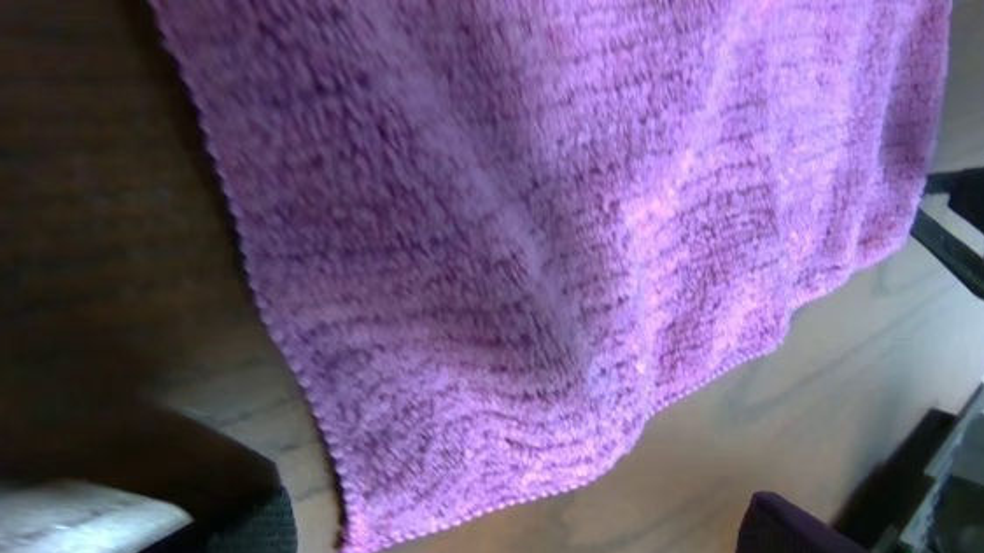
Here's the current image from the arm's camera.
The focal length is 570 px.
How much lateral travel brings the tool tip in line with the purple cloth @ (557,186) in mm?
Just about 10 millimeters to the right.
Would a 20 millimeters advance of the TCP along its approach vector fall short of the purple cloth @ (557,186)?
Yes
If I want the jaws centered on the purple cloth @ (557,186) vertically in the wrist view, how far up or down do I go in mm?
Roughly 46 millimeters up.
